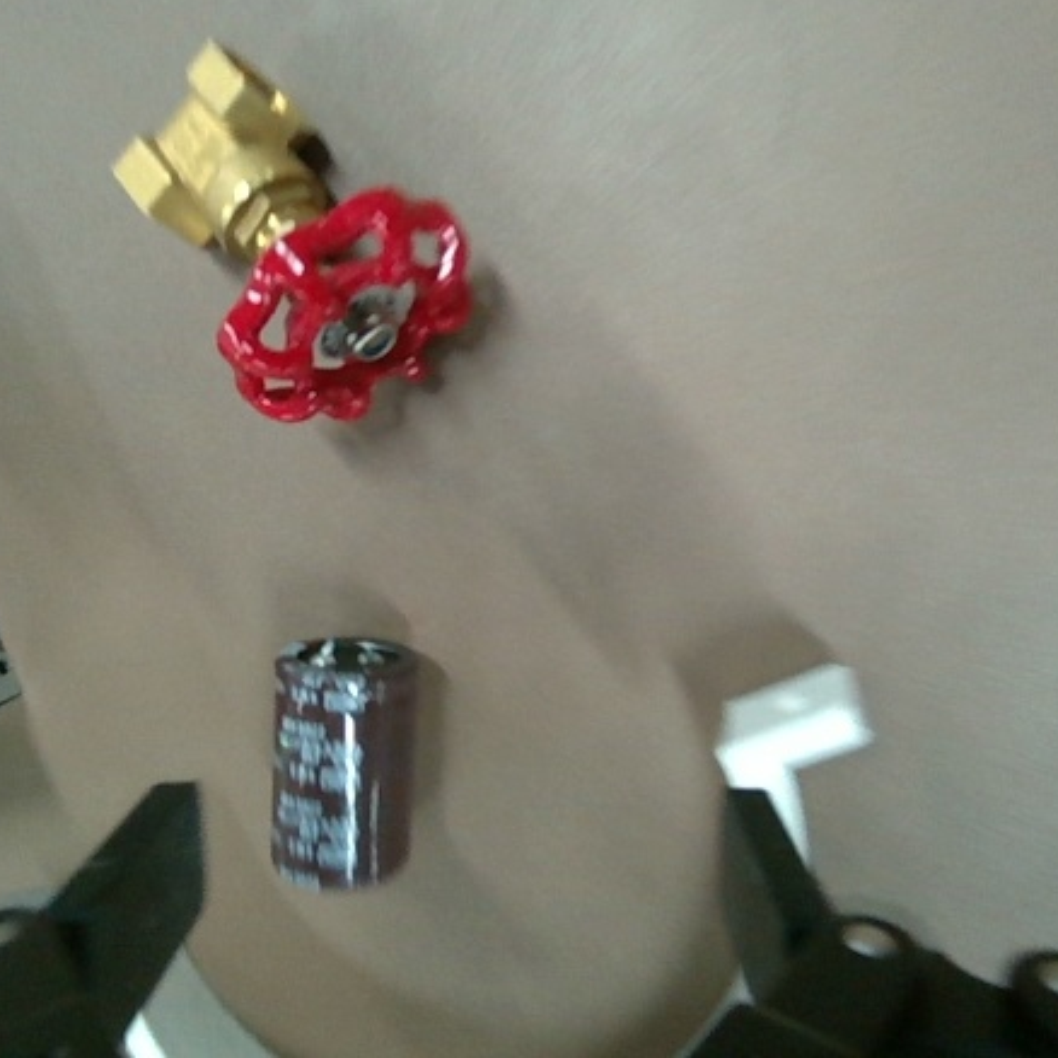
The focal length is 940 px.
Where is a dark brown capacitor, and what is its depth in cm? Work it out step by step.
Pixel: (344, 689)
Opposite edges: (277, 761), (412, 766)
Apparent size = √((412 - 277)² + (766 - 761)²) = 135 px
True size ≈ 2.7 cm
Distance = focal length · true size / apparent size = 940 · 2.7 / 135 = 18.8 cm
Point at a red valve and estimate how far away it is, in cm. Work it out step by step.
Pixel: (363, 315)
Opposite edges: (235, 372), (467, 246)
Apparent size = √((467 - 235)² + (372 - 246)²) = 264 px
True size ≈ 4.7 cm
Distance = focal length · true size / apparent size = 940 · 4.7 / 264 = 16.7 cm
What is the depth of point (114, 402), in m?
0.22
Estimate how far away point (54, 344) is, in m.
0.22
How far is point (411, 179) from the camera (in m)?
0.20
